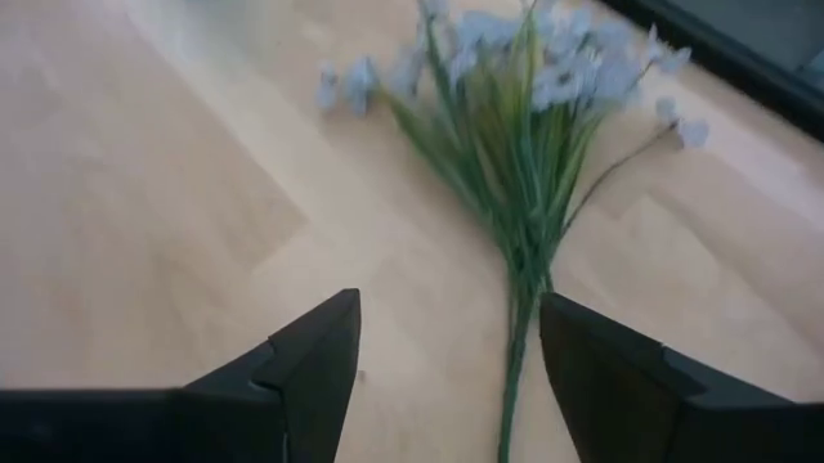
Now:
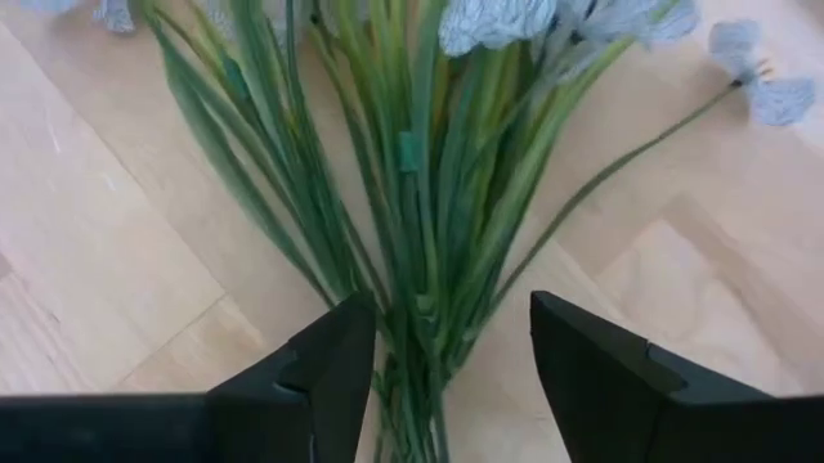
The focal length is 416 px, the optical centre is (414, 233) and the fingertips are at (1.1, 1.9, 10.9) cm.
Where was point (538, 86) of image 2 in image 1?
[574, 125]
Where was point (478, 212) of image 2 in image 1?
[553, 177]
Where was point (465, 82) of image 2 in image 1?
[541, 125]
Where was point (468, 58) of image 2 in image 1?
[542, 114]
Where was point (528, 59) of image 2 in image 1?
[568, 113]
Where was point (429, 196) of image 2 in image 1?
[534, 165]
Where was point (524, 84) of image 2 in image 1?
[566, 125]
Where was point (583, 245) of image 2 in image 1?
[606, 205]
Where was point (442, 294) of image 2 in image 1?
[543, 209]
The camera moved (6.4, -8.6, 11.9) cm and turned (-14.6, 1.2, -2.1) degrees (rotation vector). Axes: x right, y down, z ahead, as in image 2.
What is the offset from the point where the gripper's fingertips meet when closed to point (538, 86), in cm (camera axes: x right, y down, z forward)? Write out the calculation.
Same point in image 1: (574, 125)
Lens distortion: small
Without the rotation = (574, 125) rotated by (14.6, -1.2, 2.1) degrees = (587, 9)
Disparity in y = 9 - 86 = -77 px
Pixels from centre = 9 - 233 = -224 px
Depth = (focal length × move down - pixels from centre × move ahead) / disparity = (416 × (-8.6) - (-224) × 11.9) / (-77) = (-3577.6 - (-2665.6)) / (-77) = -912 / (-77) = 11.8 cm
Right of the camera = (x - centre x) × depth / focal length = (538 - 414) × 11.8 / 416 = 3.5 cm
Down from the camera = (y - centre y) × depth / focal length = (86 - 233) × 11.8 / 416 = -4.2 cm
Offset = (right, down, depth) - fingertips = (3.5, -4.2, 11.8) - (1.1, 1.9, 10.9) = (2.4, -6.1, 0.9) cm
Would closing now pinch that exact spot? no
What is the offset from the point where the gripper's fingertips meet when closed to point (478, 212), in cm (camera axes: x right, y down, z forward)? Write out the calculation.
Same point in image 1: (553, 177)
Lens distortion: small
Without the rotation = (553, 177) rotated by (14.6, -1.2, 2.1) degrees = (557, 69)
Disparity in y = 69 - 212 = -143 px
Pixels from centre = 69 - 233 = -164 px
Depth = (focal length × move down - pixels from centre × move ahead) / disparity = (416 × (-8.6) - (-164) × 11.9) / (-143) = (-3577.6 - (-1951.6)) / (-143) = -1626 / (-143) = 11.4 cm
Right of the camera = (x - centre x) × depth / focal length = (478 - 414) × 11.4 / 416 = 1.8 cm
Down from the camera = (y - centre y) × depth / focal length = (212 - 233) × 11.4 / 416 = -0.6 cm
Offset = (right, down, depth) - fingertips = (1.8, -0.6, 11.4) - (1.1, 1.9, 10.9) = (0.7, -2.5, 0.5) cm
Would closing now pinch that exact spot? no
